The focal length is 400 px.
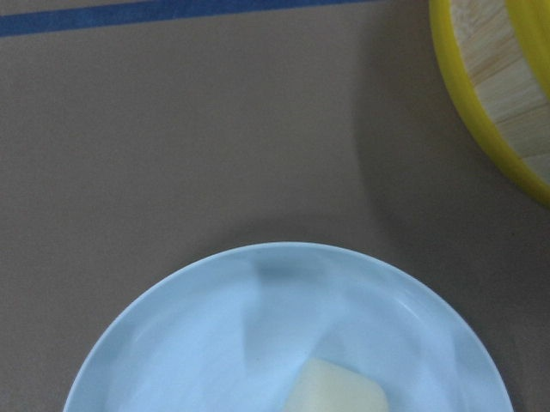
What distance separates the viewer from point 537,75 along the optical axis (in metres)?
0.13

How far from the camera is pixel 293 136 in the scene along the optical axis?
0.18m

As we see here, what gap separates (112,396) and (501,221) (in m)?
0.19

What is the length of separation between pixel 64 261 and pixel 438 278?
167 millimetres

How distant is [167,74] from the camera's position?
0.592ft

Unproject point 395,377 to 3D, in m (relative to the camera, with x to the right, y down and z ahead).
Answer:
(0.053, 0.074, 0.175)

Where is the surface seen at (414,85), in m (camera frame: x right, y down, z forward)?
(0.063, -0.056, 0.181)

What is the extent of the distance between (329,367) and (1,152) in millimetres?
174

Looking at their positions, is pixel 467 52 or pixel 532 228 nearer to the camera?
pixel 467 52

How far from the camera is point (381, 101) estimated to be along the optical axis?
18.1cm

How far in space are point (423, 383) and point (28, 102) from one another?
8.44 inches

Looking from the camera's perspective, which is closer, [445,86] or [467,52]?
[467,52]

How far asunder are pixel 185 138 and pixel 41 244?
79 mm

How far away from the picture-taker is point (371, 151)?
0.592 feet

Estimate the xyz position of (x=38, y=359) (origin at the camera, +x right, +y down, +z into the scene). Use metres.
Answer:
(-0.105, 0.067, 0.177)

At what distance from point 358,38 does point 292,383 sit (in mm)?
157

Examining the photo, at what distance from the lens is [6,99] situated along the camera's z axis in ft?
0.59

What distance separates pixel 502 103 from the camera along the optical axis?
152 mm

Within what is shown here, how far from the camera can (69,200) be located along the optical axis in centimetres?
17.8

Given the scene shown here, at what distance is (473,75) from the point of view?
0.523 feet
